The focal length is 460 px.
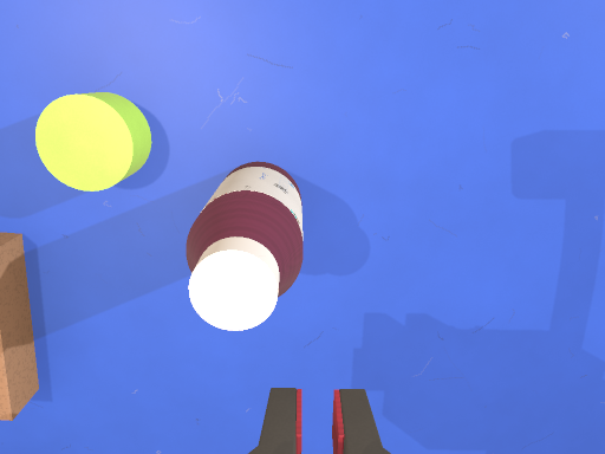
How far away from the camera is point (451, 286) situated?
0.278 m

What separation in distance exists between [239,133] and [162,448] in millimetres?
222

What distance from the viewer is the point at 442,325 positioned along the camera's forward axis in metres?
0.287

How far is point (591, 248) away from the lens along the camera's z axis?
0.271 meters

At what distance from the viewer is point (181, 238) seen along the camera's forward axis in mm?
267

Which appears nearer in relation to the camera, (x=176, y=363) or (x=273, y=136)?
(x=273, y=136)

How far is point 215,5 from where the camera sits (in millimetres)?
228

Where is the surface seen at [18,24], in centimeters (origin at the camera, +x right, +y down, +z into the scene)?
(-14.3, -10.2, 23.0)

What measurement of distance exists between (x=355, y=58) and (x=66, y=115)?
0.472ft

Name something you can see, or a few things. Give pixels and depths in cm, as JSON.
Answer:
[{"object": "cylinder", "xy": [92, 140], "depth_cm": 21.9}, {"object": "bottle", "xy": [246, 246], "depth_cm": 15.4}]

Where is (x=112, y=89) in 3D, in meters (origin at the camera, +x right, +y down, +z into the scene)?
(-0.100, -0.072, 0.240)

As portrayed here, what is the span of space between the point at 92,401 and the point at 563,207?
12.46 inches

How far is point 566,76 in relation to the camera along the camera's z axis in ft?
0.789

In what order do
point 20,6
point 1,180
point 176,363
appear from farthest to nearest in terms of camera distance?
point 176,363 > point 1,180 > point 20,6

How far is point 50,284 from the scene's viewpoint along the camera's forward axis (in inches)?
10.82

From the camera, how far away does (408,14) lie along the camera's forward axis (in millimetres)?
230

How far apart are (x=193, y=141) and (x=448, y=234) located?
0.155 metres

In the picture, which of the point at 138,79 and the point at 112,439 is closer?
the point at 138,79
